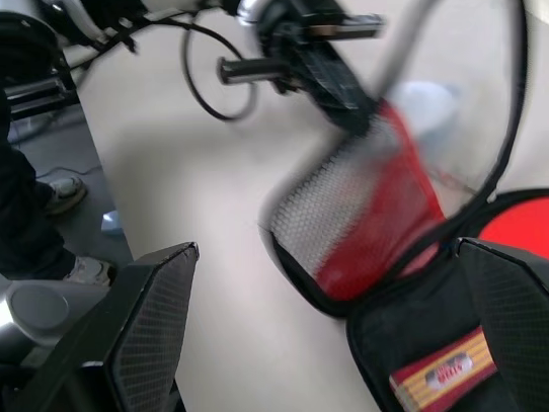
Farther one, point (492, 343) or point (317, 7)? Looks like point (317, 7).
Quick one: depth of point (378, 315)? Its depth is about 25.4 centimeters.
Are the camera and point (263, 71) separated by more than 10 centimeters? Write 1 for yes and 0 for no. 1
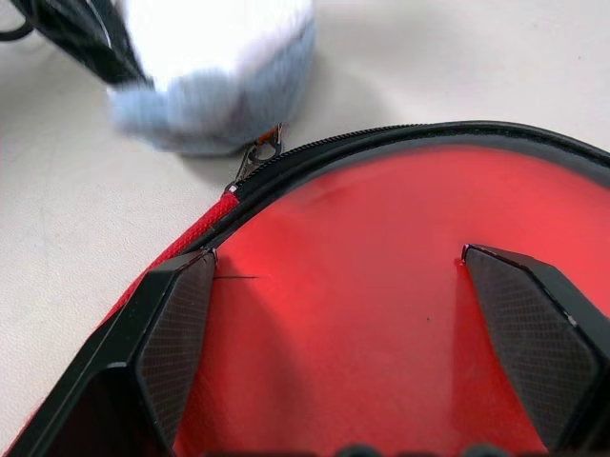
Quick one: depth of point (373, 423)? Its depth is about 8.6 centimeters.
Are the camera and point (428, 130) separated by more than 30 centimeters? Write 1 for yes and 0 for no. 0
